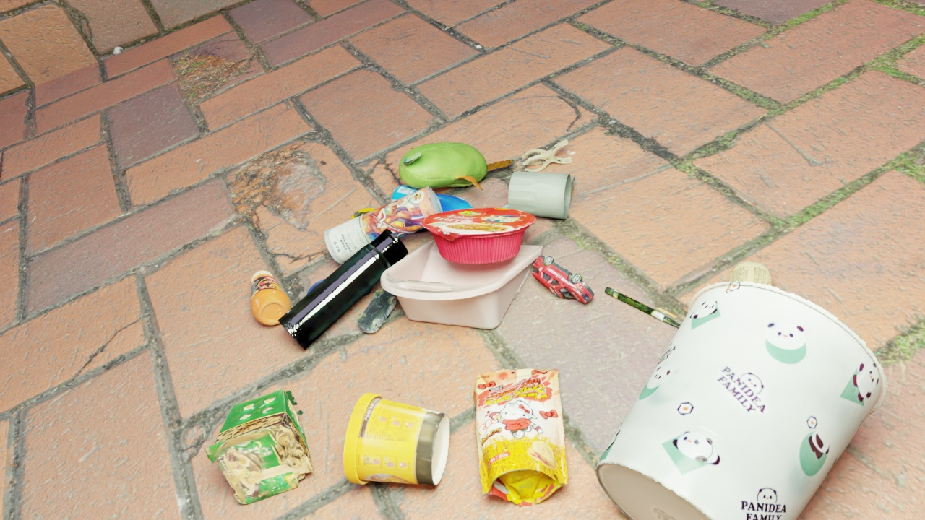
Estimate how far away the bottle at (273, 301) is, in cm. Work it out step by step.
Opposite edges: (267, 271), (267, 326)
Real span ≈ 10.1 cm
Span in pixels = 326 − 271 = 55 px
Focal length ≈ 660 px
Depth = focal length × real span / span in pixels = 660 × 10.1 / 55 = 121.2 cm
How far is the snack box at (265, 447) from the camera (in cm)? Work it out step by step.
Opposite edges: (208, 458), (301, 427)
Real span ≈ 13.9 cm
Span in pixels = √((301 − 208)² + (458 − 427)²) = 98 px
Depth = focal length × real span / span in pixels = 660 × 13.9 / 98 = 93.6 cm
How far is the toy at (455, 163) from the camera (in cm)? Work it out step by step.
Opposite edges: (398, 164), (508, 165)
Real span ≈ 22.1 cm
Span in pixels = √((508 − 398)² + (165 − 164)²) = 110 px
Depth = focal length × real span / span in pixels = 660 × 22.1 / 110 = 132.6 cm
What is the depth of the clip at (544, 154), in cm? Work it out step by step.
Opposite edges: (522, 170), (570, 157)
Real span ≈ 10.1 cm
Span in pixels = √((570 − 522)² + (170 − 157)²) = 50 px
Depth = focal length × real span / span in pixels = 660 × 10.1 / 50 = 133.3 cm
